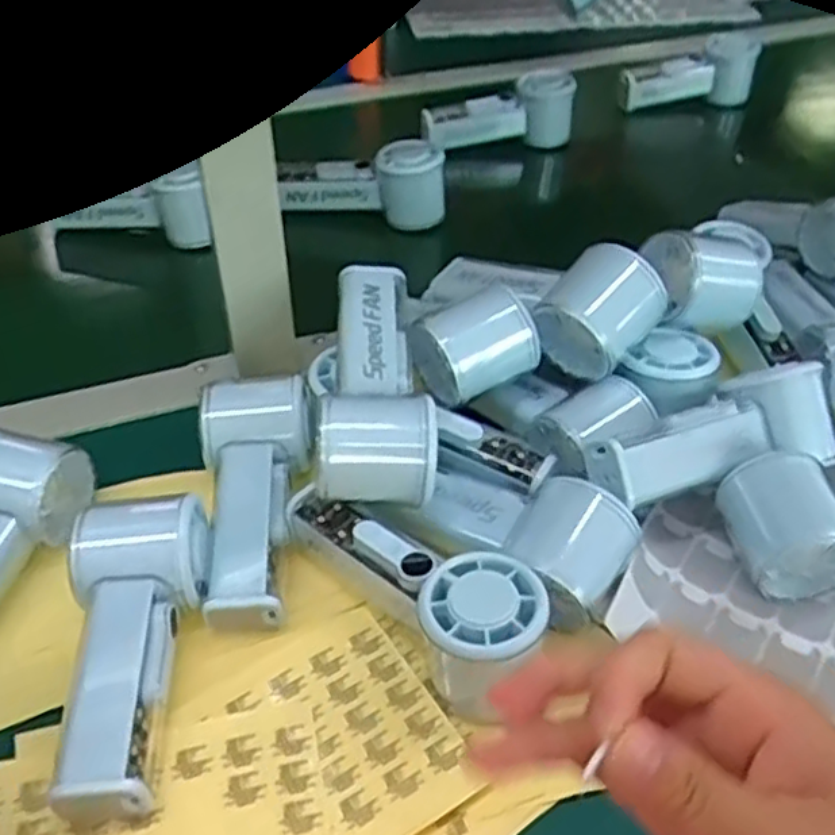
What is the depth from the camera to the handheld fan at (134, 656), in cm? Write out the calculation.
Edge pixels: (145, 500), (119, 818)
Real size parallel to the image plane ≈ 14.7 cm
Apparent size = √((145 − 119)² + (818 − 500)²) = 319 px
Focal length ≈ 850 px
Depth = focal length × real size ÷ apparent size = 850 × 14.7 ÷ 319 = 39.2 cm
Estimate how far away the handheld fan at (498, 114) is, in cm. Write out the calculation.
Edge pixels: (421, 111), (573, 109)
Real size parallel to the image plane ≈ 15.3 cm
Apparent size = √((573 − 421)² + (111 − 109)²) = 152 px
Depth = focal length × real size ÷ apparent size = 850 × 15.3 ÷ 152 = 85.6 cm
